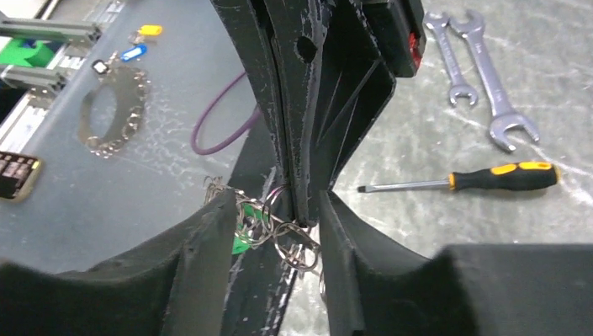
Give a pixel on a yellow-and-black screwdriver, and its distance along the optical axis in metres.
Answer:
(467, 179), 0.386 metres

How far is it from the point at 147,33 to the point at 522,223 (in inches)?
25.32

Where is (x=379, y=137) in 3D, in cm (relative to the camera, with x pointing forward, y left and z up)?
(45.2, -10.3, 3.8)

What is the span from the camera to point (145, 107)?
22.08 inches

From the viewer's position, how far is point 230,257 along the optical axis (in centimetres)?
13.6

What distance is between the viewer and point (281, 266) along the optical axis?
40.6 cm

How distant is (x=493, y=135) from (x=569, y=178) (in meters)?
0.085

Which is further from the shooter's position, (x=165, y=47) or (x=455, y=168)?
(x=165, y=47)

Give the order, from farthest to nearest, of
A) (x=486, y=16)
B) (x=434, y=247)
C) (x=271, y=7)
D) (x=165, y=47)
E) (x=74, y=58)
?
(x=74, y=58)
(x=165, y=47)
(x=486, y=16)
(x=434, y=247)
(x=271, y=7)

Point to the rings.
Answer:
(265, 223)

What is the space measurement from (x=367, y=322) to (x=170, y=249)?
0.049 m

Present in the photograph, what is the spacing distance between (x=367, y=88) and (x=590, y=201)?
337 millimetres

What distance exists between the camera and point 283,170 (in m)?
0.158

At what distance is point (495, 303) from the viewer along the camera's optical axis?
31 mm

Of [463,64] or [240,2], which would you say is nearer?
[240,2]

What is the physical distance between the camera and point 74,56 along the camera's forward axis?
0.669 metres

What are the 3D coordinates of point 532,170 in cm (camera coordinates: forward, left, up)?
(36.5, -23.5, -0.2)

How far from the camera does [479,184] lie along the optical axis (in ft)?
1.256

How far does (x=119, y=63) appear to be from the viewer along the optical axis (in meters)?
0.623
